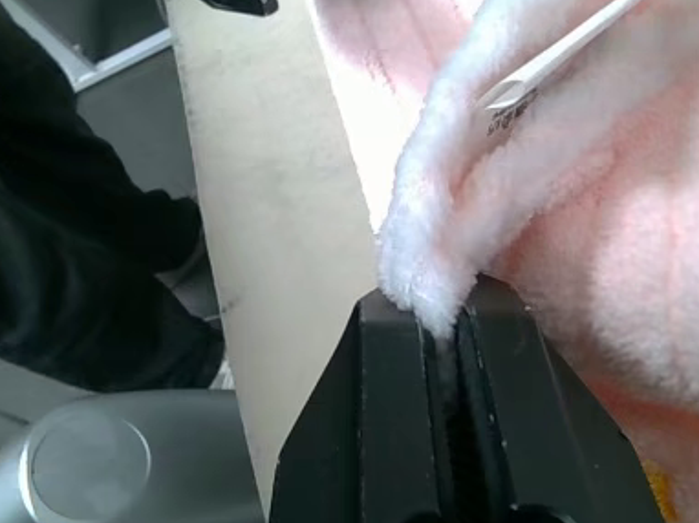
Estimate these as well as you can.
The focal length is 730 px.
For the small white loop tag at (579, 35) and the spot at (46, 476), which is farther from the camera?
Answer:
The spot at (46, 476) is further away.
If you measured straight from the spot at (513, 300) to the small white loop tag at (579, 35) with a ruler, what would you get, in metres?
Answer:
~0.032 m
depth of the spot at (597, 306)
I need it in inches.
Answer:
Around 3.3 in.
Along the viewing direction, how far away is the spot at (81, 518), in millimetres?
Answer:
Estimated at 339 mm.
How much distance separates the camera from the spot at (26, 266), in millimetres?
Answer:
Maybe 752 mm.
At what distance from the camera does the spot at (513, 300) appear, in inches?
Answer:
Looks like 3.0 in.
